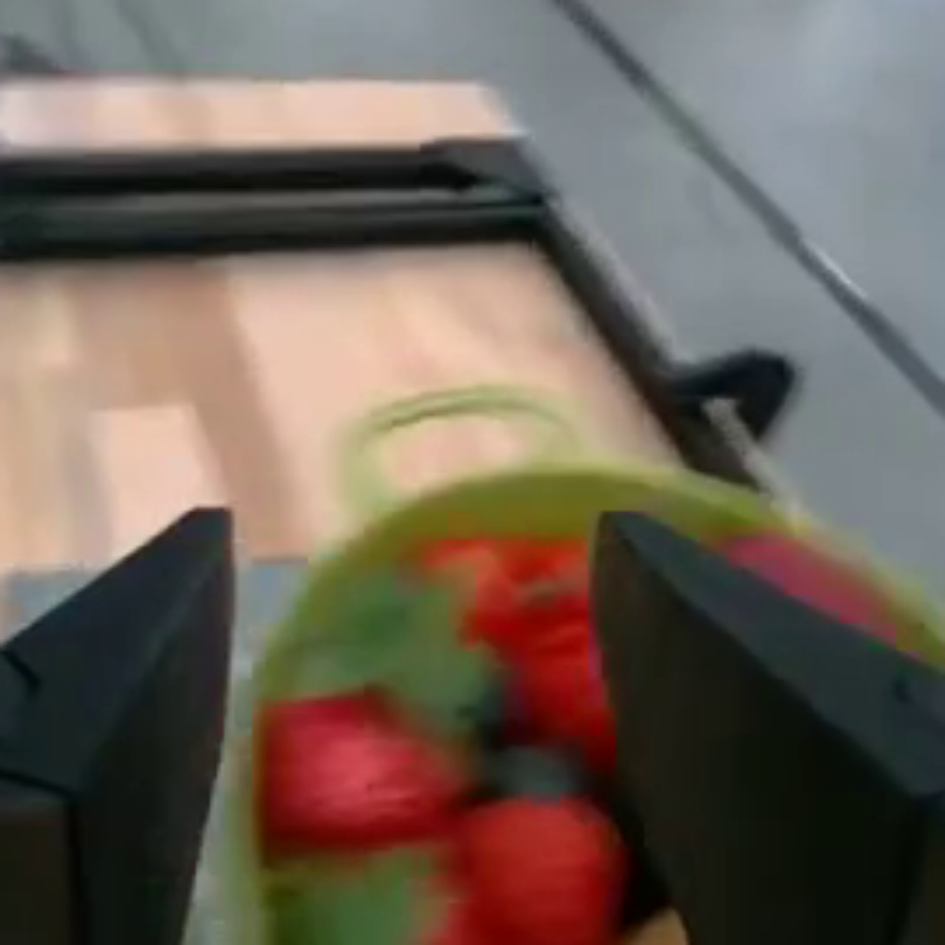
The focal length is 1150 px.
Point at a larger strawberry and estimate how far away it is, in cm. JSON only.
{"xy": [358, 782], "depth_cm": 16.8}
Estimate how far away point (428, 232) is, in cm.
63.4
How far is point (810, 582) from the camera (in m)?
0.208
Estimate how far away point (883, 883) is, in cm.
6.2
